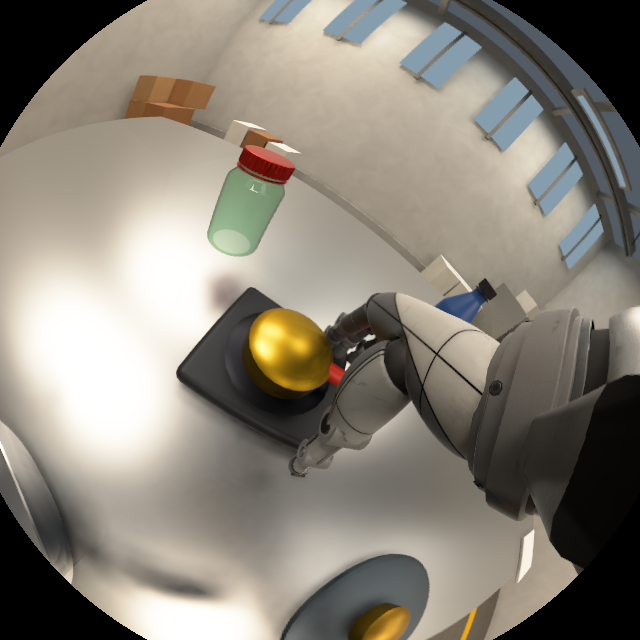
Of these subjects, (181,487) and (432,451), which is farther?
(432,451)

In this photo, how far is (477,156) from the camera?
202.3 centimetres

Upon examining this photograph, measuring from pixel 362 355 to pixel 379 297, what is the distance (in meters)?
0.04

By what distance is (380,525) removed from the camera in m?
0.15

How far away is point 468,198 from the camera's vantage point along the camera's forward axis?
8.210 feet

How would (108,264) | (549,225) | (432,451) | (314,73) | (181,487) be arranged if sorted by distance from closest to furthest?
(181,487) < (108,264) < (432,451) < (314,73) < (549,225)

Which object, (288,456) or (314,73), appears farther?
(314,73)

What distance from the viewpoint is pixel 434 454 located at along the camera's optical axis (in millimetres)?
250

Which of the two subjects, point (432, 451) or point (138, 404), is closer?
point (138, 404)

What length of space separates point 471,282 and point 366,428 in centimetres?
432.8

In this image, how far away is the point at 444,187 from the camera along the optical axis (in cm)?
254.6

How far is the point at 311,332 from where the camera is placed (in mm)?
185

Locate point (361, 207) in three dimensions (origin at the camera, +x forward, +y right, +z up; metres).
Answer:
(3.165, 0.667, 1.809)

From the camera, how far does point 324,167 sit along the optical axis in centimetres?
288.3

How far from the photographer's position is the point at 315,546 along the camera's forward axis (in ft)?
0.38

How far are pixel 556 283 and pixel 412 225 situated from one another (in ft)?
11.46

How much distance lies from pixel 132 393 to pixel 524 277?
4955 mm

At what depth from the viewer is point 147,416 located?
11.6 cm

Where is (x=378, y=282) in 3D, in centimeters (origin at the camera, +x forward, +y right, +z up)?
(45.6, 12.6, 8.1)

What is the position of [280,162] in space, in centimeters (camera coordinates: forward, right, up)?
(18.9, -4.2, 16.8)

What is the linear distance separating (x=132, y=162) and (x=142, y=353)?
0.44m

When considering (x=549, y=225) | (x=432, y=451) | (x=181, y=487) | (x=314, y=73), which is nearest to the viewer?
(x=181, y=487)

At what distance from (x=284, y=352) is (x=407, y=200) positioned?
141.22 inches
